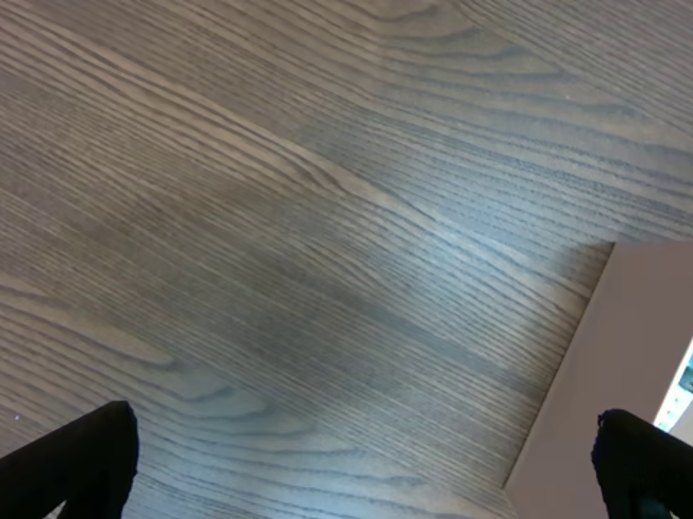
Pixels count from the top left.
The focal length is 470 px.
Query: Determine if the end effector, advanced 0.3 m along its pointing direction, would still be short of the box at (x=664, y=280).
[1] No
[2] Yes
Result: 1
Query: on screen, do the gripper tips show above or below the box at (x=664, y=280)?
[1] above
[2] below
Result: 2
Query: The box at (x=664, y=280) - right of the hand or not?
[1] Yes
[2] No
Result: 1
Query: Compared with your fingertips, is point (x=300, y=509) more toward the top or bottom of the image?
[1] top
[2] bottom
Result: 2
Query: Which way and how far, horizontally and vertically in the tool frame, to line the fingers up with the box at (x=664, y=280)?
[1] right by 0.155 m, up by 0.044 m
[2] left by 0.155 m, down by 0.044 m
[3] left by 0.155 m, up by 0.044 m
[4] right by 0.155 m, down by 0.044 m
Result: 4
